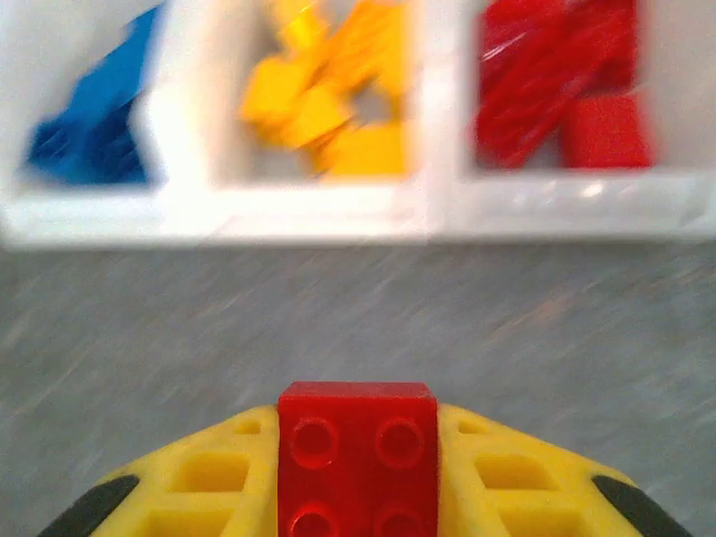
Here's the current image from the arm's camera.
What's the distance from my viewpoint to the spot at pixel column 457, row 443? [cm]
Somewhere near 7.3 centimeters.
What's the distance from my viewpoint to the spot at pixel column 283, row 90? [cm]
Somewhere near 23.8 centimeters.
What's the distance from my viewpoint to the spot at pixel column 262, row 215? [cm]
Somewhere near 21.2 centimeters.
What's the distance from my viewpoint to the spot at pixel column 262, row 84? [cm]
Somewhere near 24.2 centimeters.
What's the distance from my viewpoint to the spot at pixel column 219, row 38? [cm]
Somewhere near 22.1 centimeters.
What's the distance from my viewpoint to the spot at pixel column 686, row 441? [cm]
Somewhere near 18.5 centimeters.
